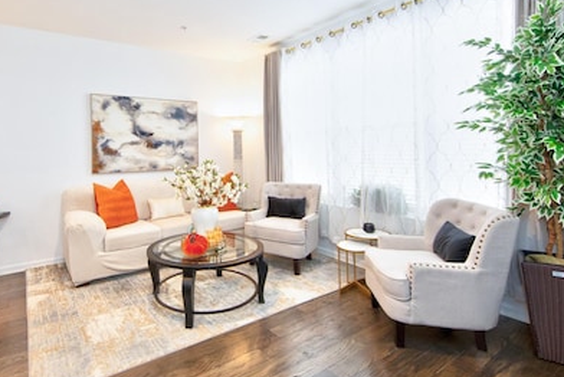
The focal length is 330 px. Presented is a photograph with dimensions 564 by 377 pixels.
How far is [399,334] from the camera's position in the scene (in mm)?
2375

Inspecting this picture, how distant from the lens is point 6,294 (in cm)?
268

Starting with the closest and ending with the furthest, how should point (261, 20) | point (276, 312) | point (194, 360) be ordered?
1. point (194, 360)
2. point (276, 312)
3. point (261, 20)

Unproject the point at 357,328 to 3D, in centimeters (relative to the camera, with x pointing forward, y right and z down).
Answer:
(258, 48, 96)

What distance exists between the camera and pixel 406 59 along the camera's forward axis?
3101mm

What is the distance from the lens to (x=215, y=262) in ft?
8.12

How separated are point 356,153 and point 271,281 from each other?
1.57 m

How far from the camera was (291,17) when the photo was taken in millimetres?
3387

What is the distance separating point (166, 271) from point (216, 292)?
780mm

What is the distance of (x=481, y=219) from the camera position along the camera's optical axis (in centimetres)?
258

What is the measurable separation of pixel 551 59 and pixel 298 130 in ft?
8.26

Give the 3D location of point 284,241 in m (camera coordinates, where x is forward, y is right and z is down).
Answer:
(3.49, -0.03, 0.51)

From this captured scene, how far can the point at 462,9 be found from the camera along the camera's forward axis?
108 inches

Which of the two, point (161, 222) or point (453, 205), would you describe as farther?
point (161, 222)

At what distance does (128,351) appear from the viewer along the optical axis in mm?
2075

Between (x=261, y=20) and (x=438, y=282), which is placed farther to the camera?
(x=261, y=20)

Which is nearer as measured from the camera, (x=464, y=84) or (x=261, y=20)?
(x=464, y=84)

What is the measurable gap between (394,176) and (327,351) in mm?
1750

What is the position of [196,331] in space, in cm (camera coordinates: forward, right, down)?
(236, -64, 99)

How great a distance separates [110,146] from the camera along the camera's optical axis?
3676mm

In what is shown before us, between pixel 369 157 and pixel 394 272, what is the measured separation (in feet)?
4.57

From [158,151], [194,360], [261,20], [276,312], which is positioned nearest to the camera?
[194,360]

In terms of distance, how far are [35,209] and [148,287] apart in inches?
64.7
